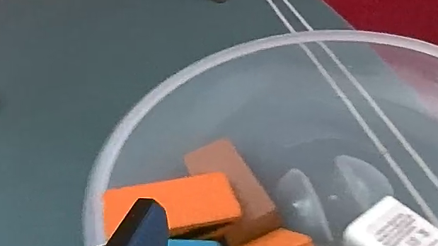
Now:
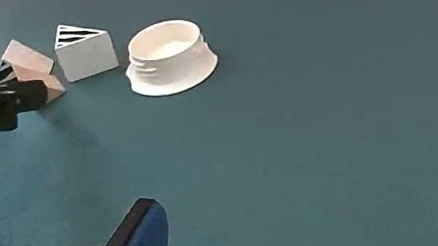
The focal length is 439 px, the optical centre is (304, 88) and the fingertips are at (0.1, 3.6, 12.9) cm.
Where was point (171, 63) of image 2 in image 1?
out of view
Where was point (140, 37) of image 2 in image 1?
out of view
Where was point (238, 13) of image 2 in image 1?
[21, 63]
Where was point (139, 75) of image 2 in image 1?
out of view
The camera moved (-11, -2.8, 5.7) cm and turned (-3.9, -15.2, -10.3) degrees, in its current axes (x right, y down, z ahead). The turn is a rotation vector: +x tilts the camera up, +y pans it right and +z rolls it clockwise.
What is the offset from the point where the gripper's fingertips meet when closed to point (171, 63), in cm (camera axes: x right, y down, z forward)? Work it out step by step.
Same point in image 1: out of view, so can't triangulate
Estimated depth ≈ 26.7 cm
Right of the camera ≈ -8.4 cm
Down from the camera ≈ -1.6 cm
From the fingertips = (right, down, depth) − fingertips = (-8.4, -1.6, 26.7) − (0.1, 3.6, 12.9) = (-8.5, -5.2, 13.8) cm
Would closing now pinch that exact spot? no
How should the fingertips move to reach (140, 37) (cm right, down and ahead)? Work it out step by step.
Same point in image 1: out of view, so can't triangulate
Estimated depth ≈ 28.9 cm
Right of the camera ≈ -11.5 cm
Down from the camera ≈ -3.6 cm
From the fingertips = (right, down, depth) − fingertips = (-11.5, -3.6, 28.9) − (0.1, 3.6, 12.9) = (-11.6, -7.2, 16.0) cm
Would closing now pinch that exact spot? no
